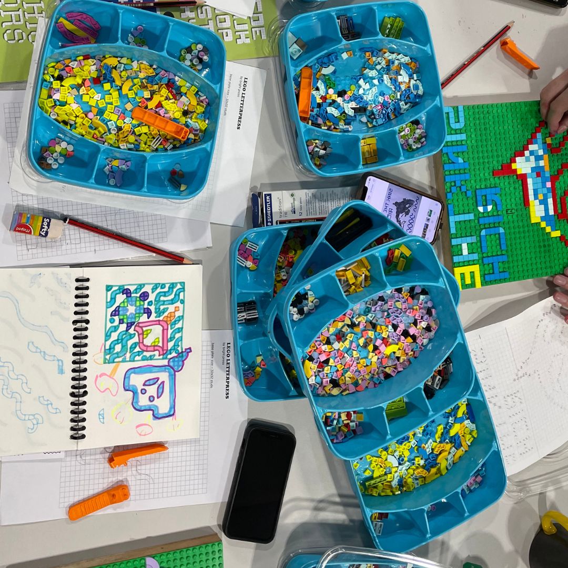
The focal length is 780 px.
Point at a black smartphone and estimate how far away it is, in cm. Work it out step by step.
Location: (259, 483)
Opposite edges: (245, 539), (274, 424)
Apparent span = √((274 - 245)² + (539 - 424)²) = 119 px
Real span ≈ 14.9 cm
Distance = focal length × real span / apparent span = 780 × 14.9 / 119 = 97.7 cm
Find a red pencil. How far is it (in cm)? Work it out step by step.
Location: (127, 241)
Opposite edges: (63, 219), (192, 263)
Apparent span = √((192 - 63)² + (263 - 219)²) = 136 px
Real span ≈ 16.5 cm
Distance = focal length × real span / apparent span = 780 × 16.5 / 136 = 94.6 cm
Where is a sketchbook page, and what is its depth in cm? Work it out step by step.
Location: (143, 353)
Opposite edges: (136, 442), (150, 266)
Apparent span = √((150 - 136)² + (442 - 266)²) = 177 px
Real span ≈ 21.6 cm
Distance = focal length × real span / apparent span = 780 × 21.6 / 177 = 95.2 cm
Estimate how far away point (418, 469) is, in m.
0.980
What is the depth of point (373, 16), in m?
0.958
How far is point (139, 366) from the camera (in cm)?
96.1
